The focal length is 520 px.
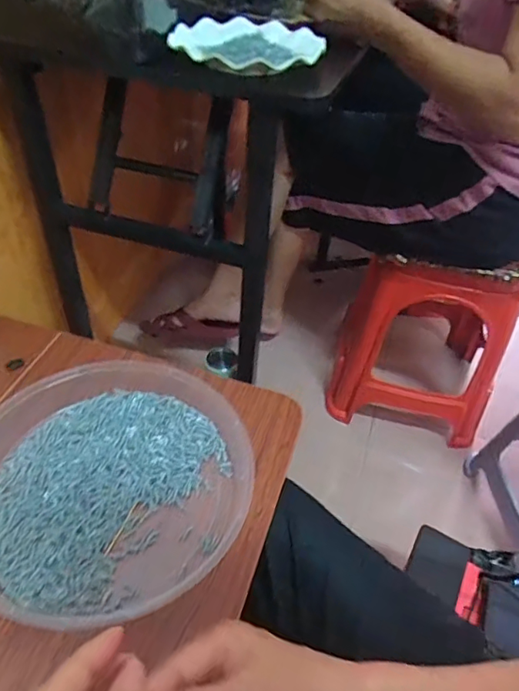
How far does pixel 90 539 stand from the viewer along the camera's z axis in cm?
40.4

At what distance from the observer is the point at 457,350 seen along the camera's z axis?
1.385 meters

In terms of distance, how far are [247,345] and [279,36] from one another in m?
0.473

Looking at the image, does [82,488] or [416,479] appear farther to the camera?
[416,479]

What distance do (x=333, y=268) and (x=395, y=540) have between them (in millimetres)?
862

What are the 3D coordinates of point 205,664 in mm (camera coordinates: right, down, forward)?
(-31, 187, 302)

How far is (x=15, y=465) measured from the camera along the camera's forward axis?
448mm

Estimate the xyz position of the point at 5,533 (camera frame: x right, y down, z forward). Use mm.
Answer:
(-199, 148, 404)

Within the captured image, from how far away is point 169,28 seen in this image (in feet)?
2.113

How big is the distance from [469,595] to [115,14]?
87.8cm

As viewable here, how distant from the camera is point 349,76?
0.863 metres

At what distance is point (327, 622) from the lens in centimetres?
45.5

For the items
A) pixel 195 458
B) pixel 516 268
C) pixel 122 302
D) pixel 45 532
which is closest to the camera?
pixel 45 532

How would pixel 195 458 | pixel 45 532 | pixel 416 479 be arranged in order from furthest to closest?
pixel 416 479 → pixel 195 458 → pixel 45 532

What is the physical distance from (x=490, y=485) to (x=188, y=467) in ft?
2.749

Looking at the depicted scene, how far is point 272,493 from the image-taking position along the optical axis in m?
0.455

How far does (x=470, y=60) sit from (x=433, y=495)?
835 millimetres

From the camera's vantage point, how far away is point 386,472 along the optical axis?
1.151 meters

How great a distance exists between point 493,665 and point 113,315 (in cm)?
113.6

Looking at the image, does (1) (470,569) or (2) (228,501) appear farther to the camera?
(1) (470,569)

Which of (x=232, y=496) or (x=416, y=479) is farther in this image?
(x=416, y=479)

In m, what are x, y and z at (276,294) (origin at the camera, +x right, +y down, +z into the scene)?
(0.043, -0.128, 1.290)

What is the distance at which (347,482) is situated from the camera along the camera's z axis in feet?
3.770
